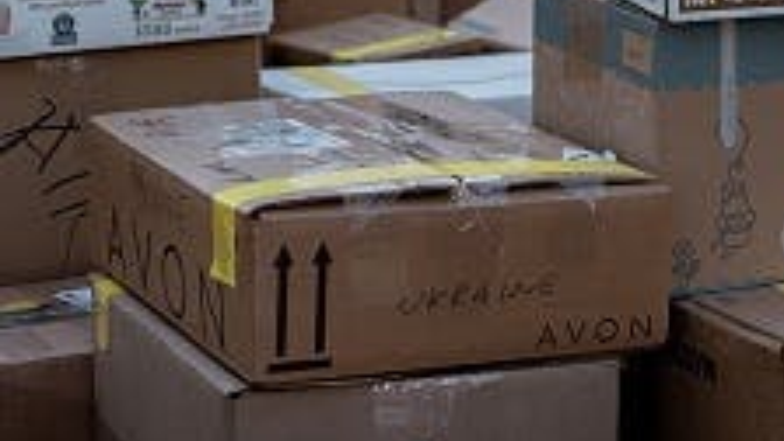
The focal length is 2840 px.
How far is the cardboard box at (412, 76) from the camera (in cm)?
368.9
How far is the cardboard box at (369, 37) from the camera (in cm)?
469.1
